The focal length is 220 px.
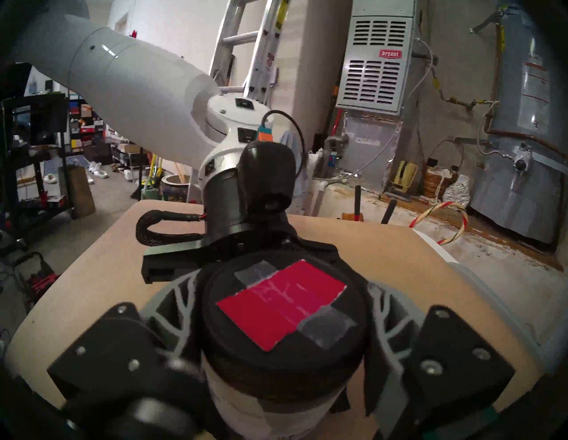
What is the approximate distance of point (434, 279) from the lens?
0.245 m

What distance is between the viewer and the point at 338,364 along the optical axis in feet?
0.210

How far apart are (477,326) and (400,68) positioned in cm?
121.2

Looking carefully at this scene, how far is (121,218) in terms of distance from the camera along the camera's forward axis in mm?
268

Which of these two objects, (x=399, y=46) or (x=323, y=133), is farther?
(x=323, y=133)

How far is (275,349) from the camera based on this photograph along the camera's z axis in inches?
2.56

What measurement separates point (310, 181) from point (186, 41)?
1894 millimetres

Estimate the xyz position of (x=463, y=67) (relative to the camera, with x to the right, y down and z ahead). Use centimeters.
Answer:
(131.5, -105.9, 120.5)

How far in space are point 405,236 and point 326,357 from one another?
337 mm

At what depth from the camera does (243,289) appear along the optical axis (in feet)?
0.283

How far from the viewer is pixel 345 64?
3.647ft

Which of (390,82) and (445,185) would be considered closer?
(390,82)

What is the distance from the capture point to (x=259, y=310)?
76mm

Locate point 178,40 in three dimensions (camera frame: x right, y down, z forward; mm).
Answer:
(-1039, -1773, 1883)

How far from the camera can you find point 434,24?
4.060 ft

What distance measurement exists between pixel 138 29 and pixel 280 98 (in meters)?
2.839

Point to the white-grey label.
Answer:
[264,408]

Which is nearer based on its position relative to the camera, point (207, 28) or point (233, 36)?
point (233, 36)
